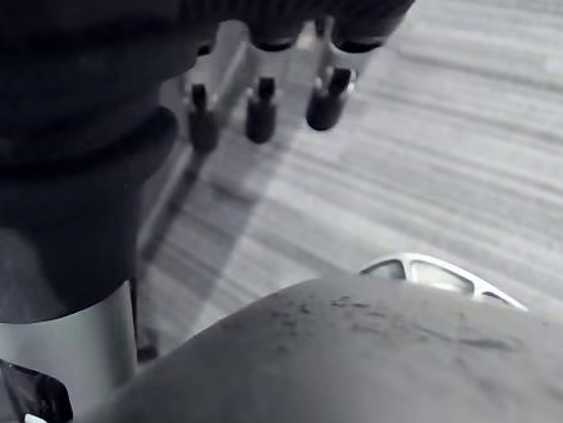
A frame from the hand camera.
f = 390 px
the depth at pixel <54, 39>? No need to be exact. 0.05 metres
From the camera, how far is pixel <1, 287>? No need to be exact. 0.06 metres
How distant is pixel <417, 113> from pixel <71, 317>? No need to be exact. 0.60 metres
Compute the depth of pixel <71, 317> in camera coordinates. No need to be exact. 0.07 metres
